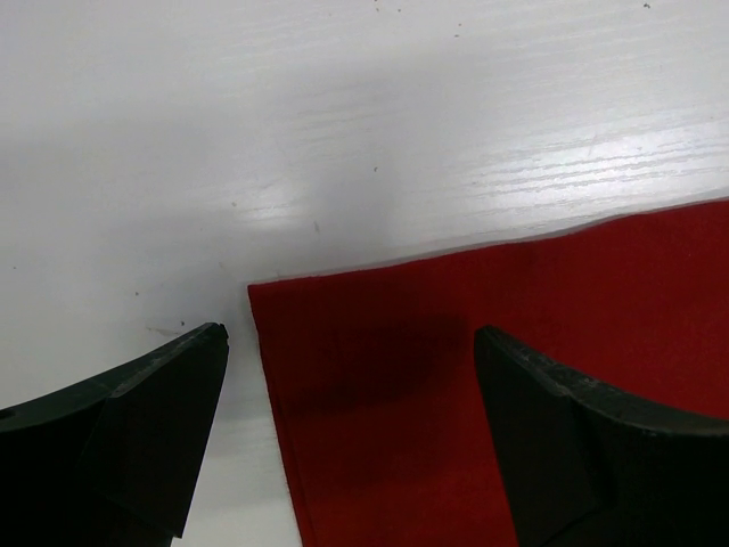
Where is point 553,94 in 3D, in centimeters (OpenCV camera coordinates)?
(6.2, -6.2, 14.9)

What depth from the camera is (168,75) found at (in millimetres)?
141

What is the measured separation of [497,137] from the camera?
0.493 feet

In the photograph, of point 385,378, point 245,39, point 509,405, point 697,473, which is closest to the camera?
point 697,473

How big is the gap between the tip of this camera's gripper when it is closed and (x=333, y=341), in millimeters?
13

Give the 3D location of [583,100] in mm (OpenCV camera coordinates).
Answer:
(73, -61, 150)

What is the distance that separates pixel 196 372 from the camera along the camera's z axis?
0.404ft

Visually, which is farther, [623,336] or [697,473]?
[623,336]

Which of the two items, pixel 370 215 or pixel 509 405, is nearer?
pixel 509 405

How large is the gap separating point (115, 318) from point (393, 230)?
102 mm

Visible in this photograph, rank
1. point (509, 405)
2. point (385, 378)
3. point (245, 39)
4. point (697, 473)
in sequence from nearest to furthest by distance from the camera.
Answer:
point (697, 473) < point (509, 405) < point (245, 39) < point (385, 378)

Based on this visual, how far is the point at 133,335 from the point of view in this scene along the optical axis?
156 millimetres

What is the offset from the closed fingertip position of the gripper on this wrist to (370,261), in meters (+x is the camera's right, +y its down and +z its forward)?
(0.007, -0.023, 0.007)

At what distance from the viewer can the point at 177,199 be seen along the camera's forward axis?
14.8 centimetres

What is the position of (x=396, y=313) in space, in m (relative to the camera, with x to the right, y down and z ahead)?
(0.010, 0.012, 0.159)

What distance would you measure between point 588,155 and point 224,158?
0.406 ft

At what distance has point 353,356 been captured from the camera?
0.529ft

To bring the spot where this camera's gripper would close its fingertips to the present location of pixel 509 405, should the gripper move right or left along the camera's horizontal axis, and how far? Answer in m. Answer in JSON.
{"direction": "right", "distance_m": 0.042}

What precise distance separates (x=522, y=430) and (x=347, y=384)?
7.4 cm

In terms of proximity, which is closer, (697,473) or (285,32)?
(697,473)

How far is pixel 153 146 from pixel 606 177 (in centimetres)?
15.4

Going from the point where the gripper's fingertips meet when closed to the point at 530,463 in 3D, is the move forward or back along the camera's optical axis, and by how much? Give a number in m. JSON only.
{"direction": "back", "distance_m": 0.050}

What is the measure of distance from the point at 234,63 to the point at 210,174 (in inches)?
1.43

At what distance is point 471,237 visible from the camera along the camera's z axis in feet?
0.513

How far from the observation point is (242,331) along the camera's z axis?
6.22 inches

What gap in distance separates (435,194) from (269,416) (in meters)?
0.101

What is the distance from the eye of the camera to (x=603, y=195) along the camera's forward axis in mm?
156
